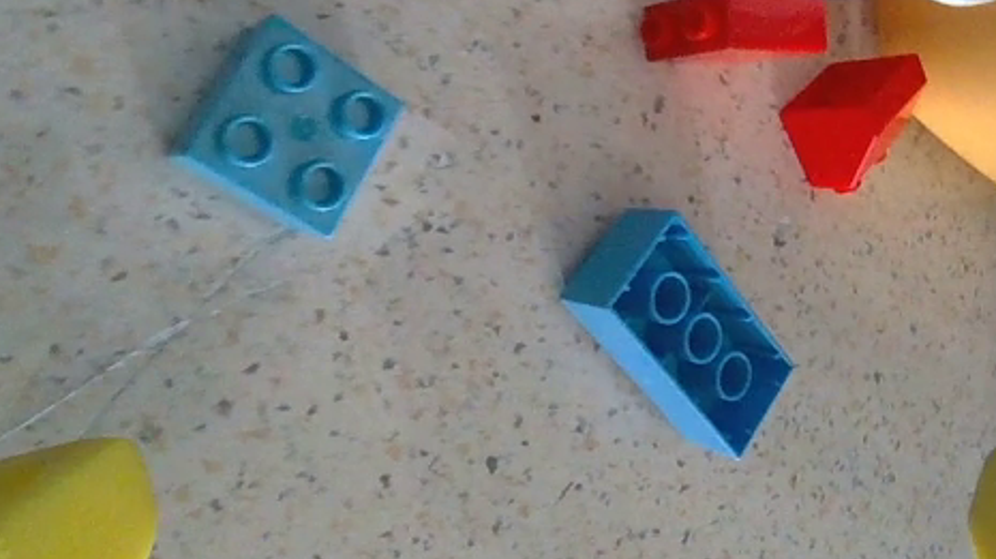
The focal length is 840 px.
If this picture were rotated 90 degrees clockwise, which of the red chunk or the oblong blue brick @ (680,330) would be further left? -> the oblong blue brick
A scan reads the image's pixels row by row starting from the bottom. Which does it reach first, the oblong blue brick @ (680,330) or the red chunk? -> the oblong blue brick
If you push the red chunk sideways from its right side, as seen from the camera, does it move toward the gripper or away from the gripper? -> toward the gripper
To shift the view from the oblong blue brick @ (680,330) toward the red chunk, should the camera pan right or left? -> right
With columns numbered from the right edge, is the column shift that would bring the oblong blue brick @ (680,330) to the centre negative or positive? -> positive
